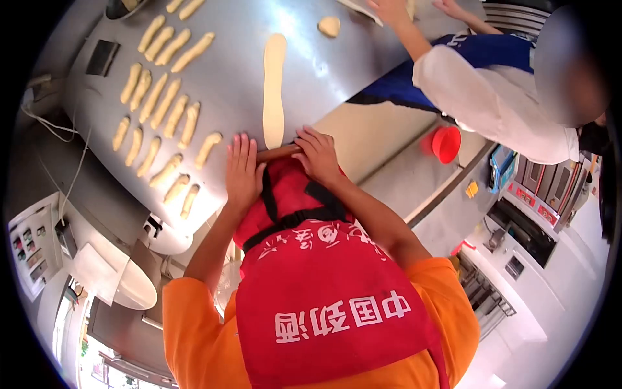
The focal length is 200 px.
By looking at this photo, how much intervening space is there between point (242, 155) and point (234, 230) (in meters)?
0.185

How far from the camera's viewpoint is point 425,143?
4.605 feet

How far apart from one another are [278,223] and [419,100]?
0.600 meters

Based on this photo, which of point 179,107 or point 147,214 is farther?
point 147,214

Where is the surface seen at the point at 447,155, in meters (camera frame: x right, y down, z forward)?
(1.118, -0.308, 1.333)

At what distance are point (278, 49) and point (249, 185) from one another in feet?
1.130

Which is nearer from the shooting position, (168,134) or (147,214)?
(168,134)

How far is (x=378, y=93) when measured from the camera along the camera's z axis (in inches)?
25.51

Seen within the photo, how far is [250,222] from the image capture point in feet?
1.494

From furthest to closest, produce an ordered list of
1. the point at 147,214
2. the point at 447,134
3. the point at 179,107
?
the point at 447,134, the point at 147,214, the point at 179,107

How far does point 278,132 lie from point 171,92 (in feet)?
0.998

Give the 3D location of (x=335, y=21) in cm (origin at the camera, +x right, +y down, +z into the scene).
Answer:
(6.2, -43.5, 36.0)

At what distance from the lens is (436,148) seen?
4.450 feet

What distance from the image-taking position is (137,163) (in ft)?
1.284

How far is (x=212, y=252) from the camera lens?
41.3cm

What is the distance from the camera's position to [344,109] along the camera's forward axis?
1.076 meters

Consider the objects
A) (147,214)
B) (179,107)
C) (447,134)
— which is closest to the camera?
(179,107)

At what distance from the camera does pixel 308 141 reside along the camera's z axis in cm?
48.4

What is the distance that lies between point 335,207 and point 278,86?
1.074ft

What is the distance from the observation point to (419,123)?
135.3cm

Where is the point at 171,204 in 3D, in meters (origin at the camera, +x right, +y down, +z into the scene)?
(-0.417, 0.036, 0.487)

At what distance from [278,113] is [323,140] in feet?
0.437

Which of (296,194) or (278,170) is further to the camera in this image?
(278,170)
